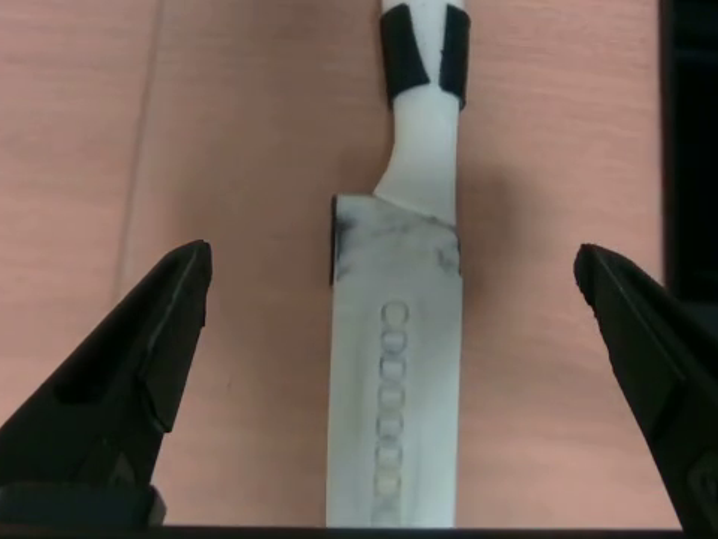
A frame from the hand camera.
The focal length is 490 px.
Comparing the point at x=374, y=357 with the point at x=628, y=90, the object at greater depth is the point at x=628, y=90.
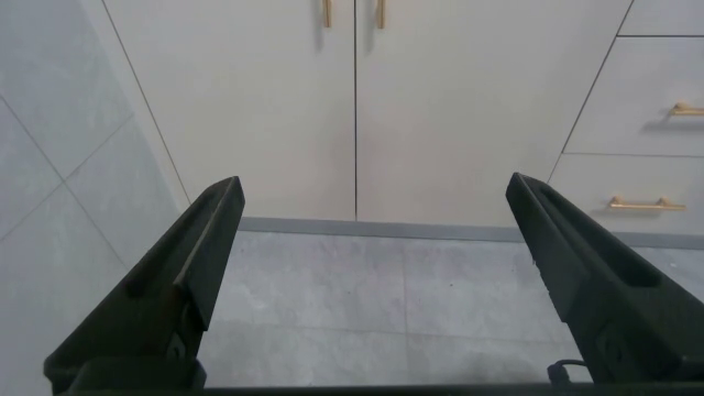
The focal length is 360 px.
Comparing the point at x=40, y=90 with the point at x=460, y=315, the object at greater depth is the point at x=460, y=315.
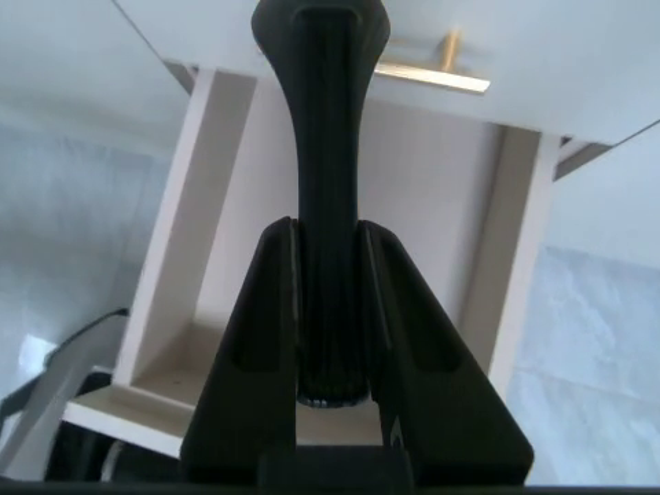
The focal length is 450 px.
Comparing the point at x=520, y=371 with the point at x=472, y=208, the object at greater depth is the point at x=520, y=371.
